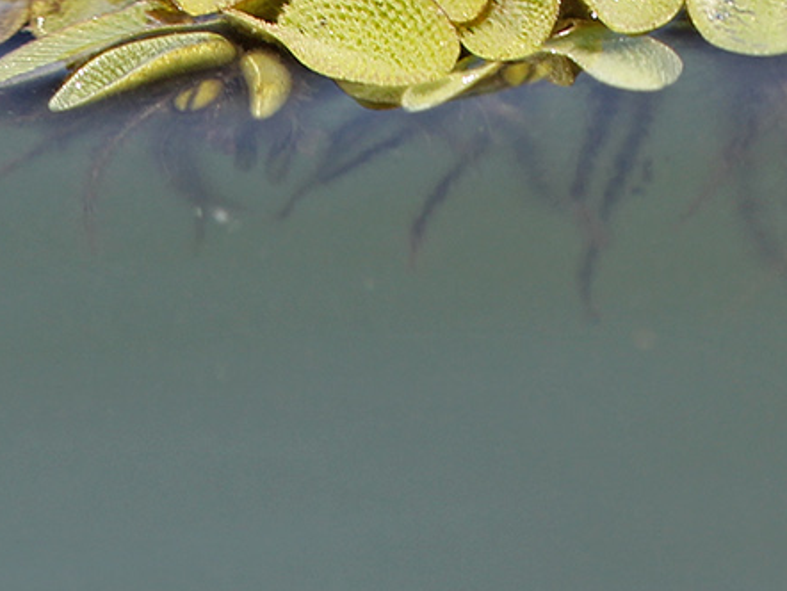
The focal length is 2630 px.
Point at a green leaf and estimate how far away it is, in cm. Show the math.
Position in the image: (141, 64)
Endpoints: (47, 102), (230, 41)
Size in the image = √((230 − 47)² + (102 − 41)²) = 193 px
Physical size ≈ 1.4 cm
Distance = focal length × physical size / size in the image = 2630 × 1.4 / 193 = 19.1 cm
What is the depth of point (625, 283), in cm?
17.6
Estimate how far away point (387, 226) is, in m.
0.183
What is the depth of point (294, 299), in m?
0.179
